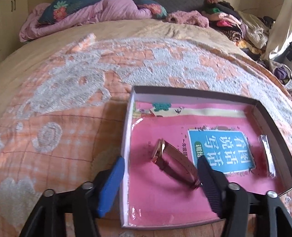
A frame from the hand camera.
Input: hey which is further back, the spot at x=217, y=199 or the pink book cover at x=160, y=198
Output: the pink book cover at x=160, y=198
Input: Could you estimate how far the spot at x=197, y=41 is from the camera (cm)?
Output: approx. 57.8cm
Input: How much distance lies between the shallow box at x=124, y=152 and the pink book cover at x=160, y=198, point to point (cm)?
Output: approx. 7.4cm
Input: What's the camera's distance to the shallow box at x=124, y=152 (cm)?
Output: approx. 17.3cm
